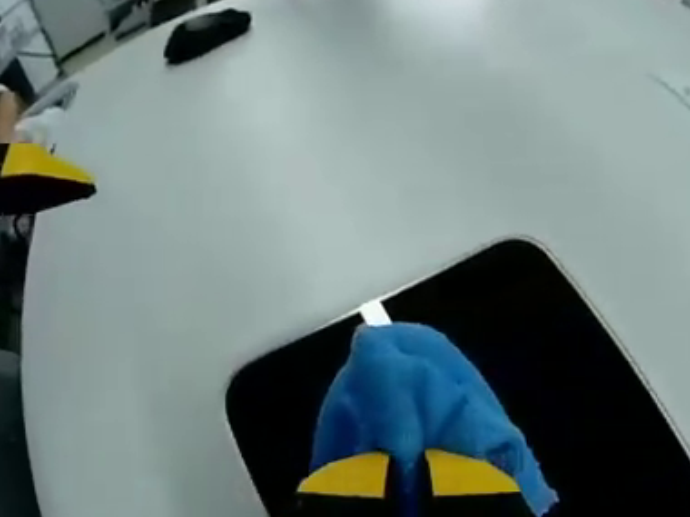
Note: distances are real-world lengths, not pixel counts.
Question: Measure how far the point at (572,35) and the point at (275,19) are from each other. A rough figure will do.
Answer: about 332mm

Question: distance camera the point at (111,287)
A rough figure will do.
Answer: about 192mm

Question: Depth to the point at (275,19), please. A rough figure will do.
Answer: about 375mm

